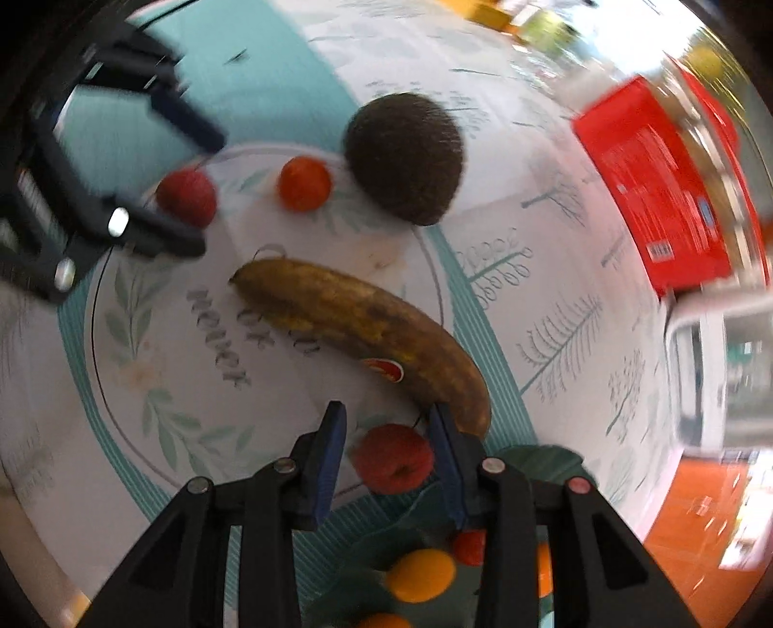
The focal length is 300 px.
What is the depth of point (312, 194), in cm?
12.5
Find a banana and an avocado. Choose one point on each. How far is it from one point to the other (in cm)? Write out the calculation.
Banana: at (304, 297), depth ≈ 10.9 cm
Avocado: at (404, 149), depth ≈ 11.1 cm
Difference across the image ≈ 7.7 cm
Depth difference = 11.1 - 10.9 = 0.2 cm
Straight-line distance = √(difference across the image² + depth difference²) = √(7.7² + 0.2²) = 7.7 cm
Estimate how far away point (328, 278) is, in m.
0.113
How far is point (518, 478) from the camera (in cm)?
7.0
